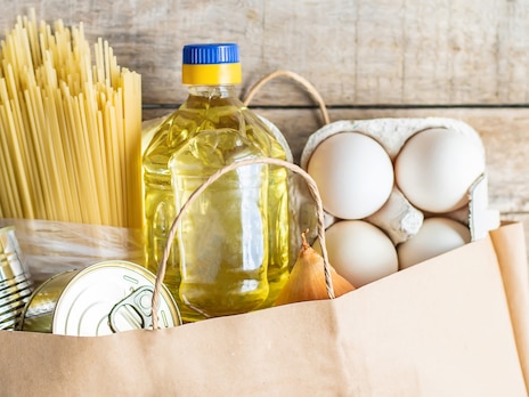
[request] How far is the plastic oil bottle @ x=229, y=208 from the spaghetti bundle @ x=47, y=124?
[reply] About 10.6 cm
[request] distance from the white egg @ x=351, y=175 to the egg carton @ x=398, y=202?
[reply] About 3.2 cm
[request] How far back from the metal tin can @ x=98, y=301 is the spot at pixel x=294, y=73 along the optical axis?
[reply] About 8.5 cm
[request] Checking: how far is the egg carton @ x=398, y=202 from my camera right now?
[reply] About 61.5 cm
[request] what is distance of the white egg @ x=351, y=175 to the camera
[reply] About 60.4 cm
